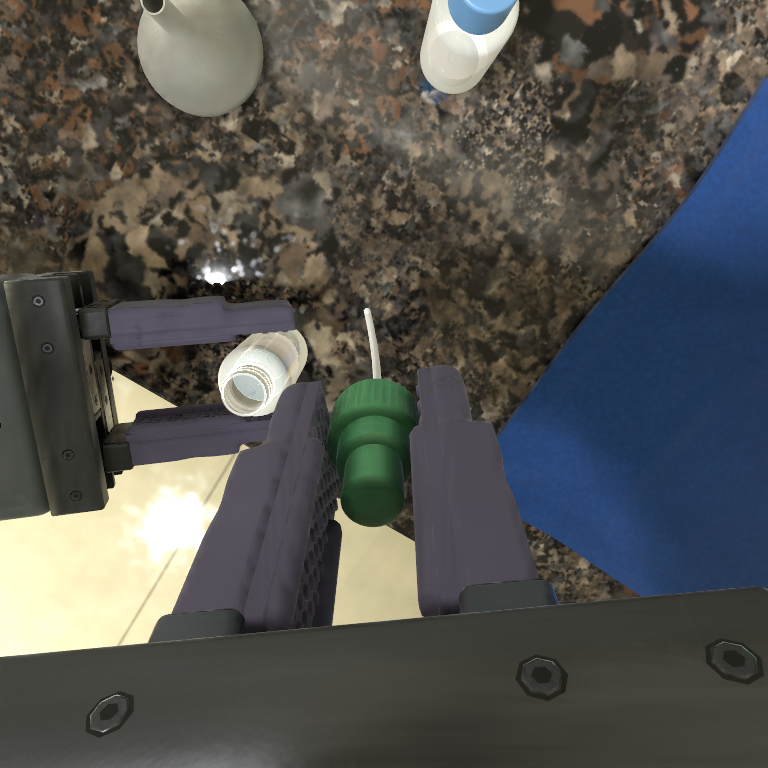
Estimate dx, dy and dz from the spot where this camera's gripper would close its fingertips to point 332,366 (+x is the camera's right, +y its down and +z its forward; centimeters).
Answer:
(-2.6, -1.9, 16.0)

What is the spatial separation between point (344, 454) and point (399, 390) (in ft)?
0.079

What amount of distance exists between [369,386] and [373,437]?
1.9 cm

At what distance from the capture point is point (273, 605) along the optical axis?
0.274 feet

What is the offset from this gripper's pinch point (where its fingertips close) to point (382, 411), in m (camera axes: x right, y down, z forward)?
(0.001, -0.003, -0.018)

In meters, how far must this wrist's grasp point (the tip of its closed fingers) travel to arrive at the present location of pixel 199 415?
0.142

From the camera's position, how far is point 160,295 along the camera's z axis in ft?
0.995

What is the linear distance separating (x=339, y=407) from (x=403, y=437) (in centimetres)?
1.9

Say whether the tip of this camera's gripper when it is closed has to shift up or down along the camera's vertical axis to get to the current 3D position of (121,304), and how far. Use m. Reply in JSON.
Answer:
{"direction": "up", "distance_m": 0.043}

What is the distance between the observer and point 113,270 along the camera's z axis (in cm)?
30.0

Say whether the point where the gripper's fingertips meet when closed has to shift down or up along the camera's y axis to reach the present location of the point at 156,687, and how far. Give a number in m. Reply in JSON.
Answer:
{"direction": "down", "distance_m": 0.022}

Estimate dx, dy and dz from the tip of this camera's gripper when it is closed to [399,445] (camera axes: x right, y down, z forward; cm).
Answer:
(0.5, 0.4, -2.4)

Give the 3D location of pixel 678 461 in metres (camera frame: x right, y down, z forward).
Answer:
(0.162, 0.043, 0.325)

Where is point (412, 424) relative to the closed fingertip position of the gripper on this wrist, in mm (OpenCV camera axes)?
(8, 0, -17)

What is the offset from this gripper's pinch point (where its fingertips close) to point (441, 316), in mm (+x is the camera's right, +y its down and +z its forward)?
(32, -45, 154)

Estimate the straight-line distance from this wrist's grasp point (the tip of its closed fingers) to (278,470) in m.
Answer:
0.045

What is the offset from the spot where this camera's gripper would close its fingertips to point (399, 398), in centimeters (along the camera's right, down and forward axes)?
(0.5, -0.6, -1.2)

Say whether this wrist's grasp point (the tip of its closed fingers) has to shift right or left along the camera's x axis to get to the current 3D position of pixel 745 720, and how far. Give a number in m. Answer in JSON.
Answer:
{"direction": "right", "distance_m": 0.033}

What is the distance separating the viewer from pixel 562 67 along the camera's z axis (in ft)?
0.911

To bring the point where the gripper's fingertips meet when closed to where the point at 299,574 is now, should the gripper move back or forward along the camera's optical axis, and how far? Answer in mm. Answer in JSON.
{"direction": "back", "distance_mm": 61}
